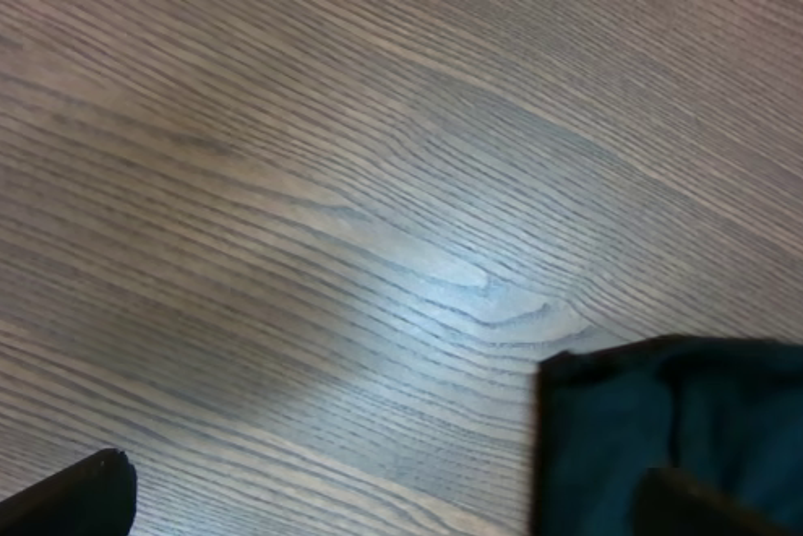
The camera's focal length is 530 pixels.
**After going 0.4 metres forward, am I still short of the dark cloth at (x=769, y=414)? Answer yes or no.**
no

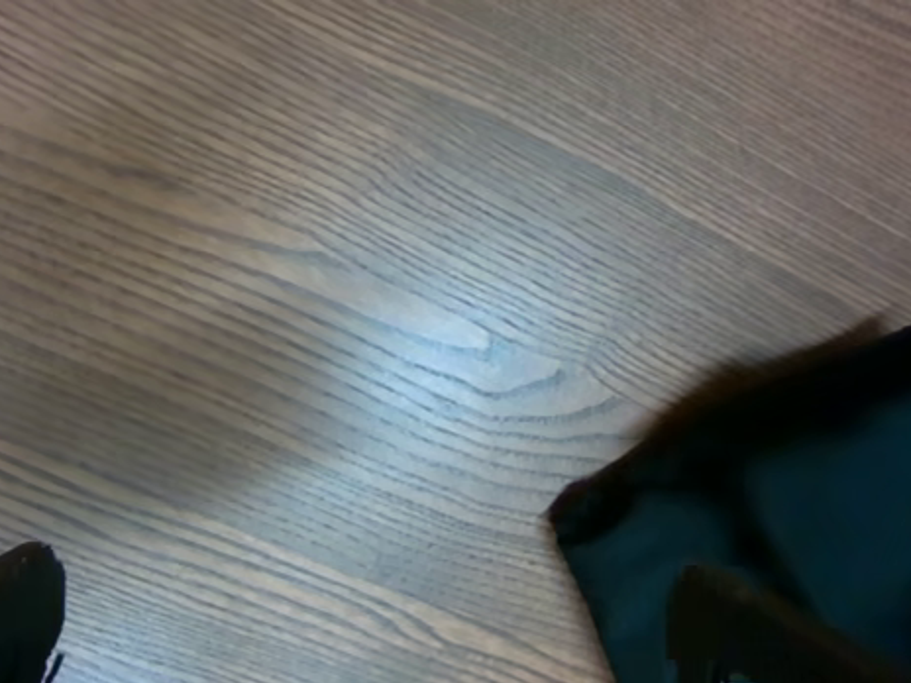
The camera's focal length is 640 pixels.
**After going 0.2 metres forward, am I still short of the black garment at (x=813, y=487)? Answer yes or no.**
no

